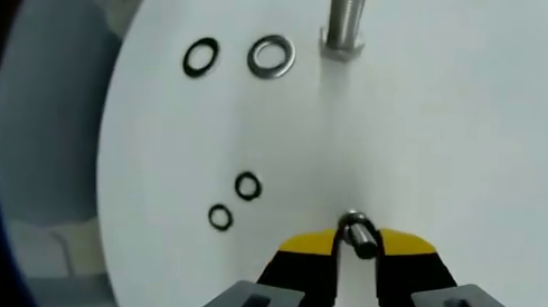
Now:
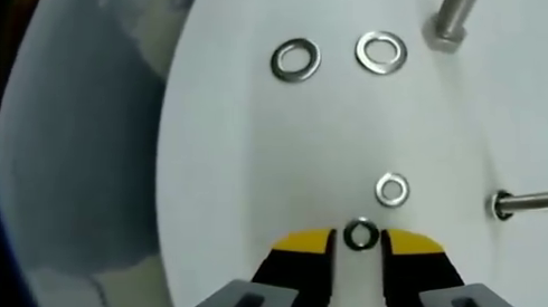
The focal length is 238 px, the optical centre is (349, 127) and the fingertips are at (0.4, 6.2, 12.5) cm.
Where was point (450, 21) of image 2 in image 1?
[341, 33]
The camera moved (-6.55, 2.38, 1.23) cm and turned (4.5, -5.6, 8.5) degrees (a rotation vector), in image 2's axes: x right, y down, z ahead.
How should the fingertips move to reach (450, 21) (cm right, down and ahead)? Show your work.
Match in image 1: (341, 33)
Lens distortion: too large to triangulate
Estimated depth ≈ 13.4 cm
Right of the camera ≈ 6.5 cm
Down from the camera ≈ -6.9 cm
Offset = (right, down, depth) - fingertips = (6.5, -6.9, 13.4) - (0.4, 6.2, 12.5) = (6.1, -13.1, 0.9) cm
Would closing now pinch that exact spot? no
